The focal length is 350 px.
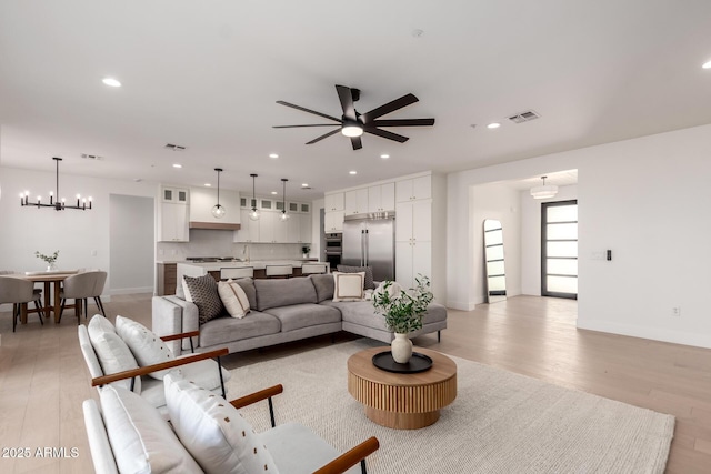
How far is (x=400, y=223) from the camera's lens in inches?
285

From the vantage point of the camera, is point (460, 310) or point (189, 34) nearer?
point (189, 34)

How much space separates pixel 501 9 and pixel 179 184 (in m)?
7.76

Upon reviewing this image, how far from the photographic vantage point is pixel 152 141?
15.8 feet

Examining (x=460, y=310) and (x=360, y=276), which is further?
(x=460, y=310)

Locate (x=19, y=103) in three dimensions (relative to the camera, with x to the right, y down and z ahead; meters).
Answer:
(-3.40, -1.35, 3.55)

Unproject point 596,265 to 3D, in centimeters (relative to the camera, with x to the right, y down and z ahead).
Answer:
(355, 43, 517)

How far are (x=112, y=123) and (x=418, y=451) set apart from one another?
4595 mm

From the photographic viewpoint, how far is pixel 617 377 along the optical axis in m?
3.32

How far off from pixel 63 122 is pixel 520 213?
29.5ft

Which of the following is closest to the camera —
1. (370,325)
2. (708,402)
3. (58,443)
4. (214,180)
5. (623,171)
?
(58,443)

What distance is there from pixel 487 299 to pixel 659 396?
4.63 metres

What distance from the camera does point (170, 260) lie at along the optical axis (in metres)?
8.20

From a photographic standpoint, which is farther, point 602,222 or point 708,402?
point 602,222

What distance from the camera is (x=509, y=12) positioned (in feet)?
7.16

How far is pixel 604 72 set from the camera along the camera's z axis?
292cm

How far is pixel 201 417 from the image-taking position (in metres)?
1.03

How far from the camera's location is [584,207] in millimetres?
5273

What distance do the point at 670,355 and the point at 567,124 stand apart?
2.90 meters

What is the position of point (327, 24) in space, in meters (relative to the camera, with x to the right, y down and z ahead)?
(-0.19, -1.39, 2.30)

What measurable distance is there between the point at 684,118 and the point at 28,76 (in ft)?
21.7

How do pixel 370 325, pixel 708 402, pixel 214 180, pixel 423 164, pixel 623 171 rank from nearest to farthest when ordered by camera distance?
pixel 708 402 → pixel 370 325 → pixel 623 171 → pixel 423 164 → pixel 214 180

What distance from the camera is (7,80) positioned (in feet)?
10.0
